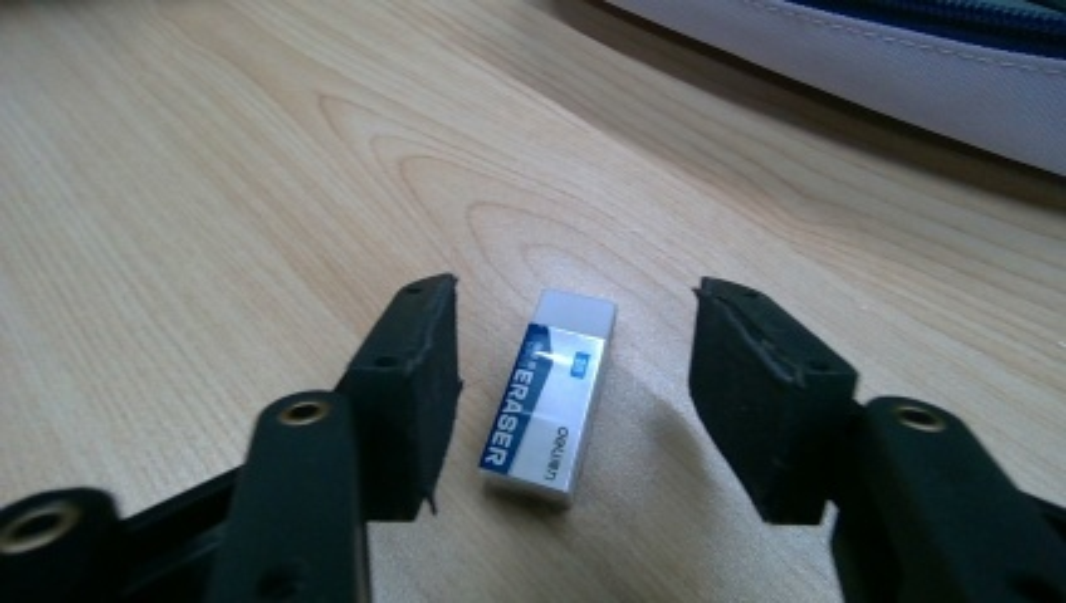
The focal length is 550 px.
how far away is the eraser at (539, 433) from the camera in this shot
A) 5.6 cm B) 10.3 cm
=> B
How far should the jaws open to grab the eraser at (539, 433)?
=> 1.7 cm.
